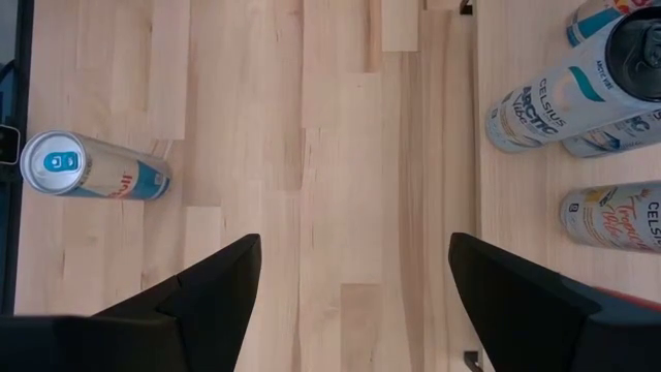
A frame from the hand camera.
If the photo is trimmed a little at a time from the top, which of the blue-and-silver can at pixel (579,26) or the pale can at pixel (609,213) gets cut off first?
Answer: the blue-and-silver can
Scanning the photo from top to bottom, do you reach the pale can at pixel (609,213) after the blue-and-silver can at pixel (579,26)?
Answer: yes
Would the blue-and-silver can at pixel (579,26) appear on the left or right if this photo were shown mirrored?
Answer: left
